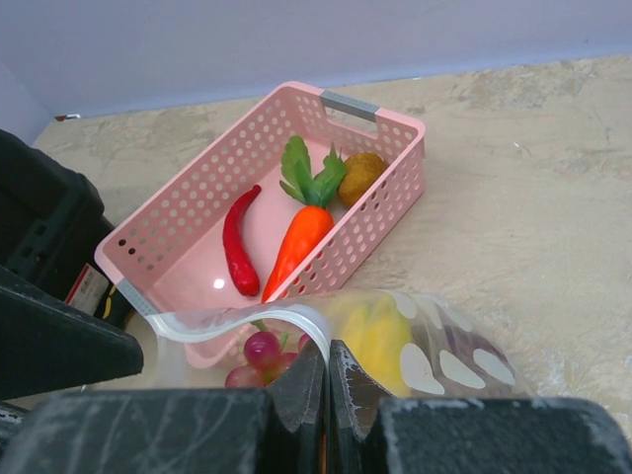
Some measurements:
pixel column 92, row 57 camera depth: 0.721m.
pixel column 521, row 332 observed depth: 0.344m.
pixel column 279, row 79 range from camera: 0.668m.
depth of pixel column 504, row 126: 0.483m.
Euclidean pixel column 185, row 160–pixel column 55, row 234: 0.249m.
